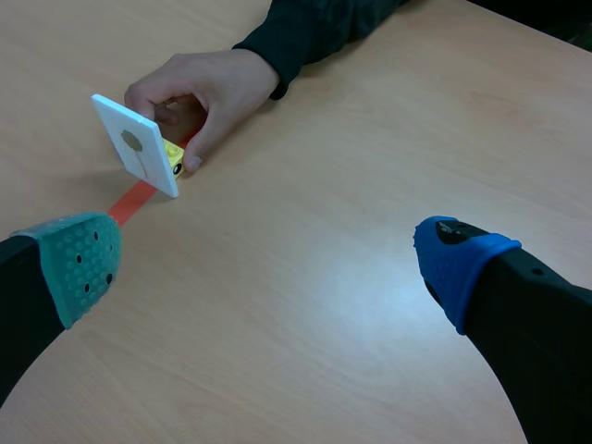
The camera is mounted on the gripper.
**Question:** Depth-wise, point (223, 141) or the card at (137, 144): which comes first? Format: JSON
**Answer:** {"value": "card at (137, 144)"}

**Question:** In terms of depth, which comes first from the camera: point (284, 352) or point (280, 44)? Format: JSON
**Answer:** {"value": "point (284, 352)"}

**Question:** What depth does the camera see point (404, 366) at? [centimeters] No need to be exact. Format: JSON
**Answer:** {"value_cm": 28}

